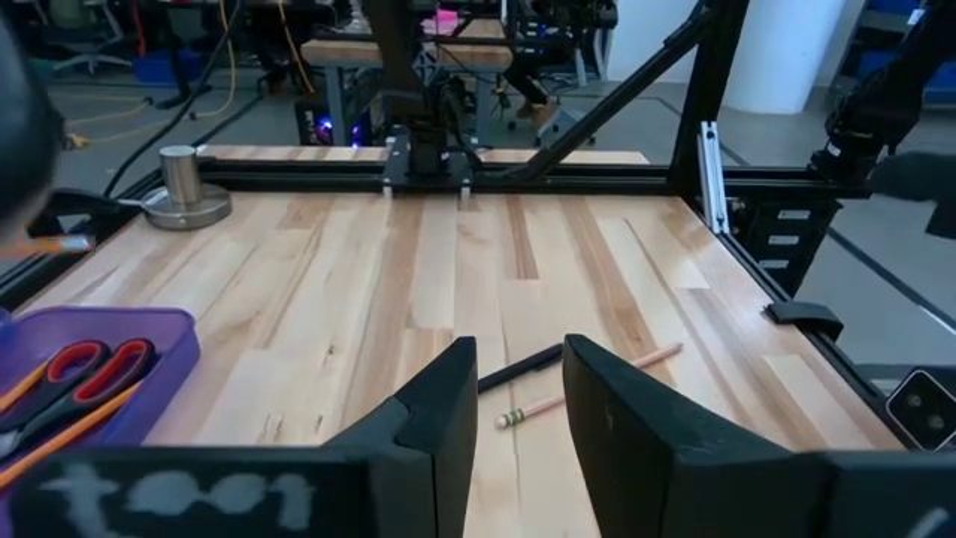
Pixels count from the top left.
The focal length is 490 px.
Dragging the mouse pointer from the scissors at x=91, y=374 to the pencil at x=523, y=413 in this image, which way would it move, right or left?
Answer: Right
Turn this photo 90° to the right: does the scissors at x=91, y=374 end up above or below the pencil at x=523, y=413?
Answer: Above
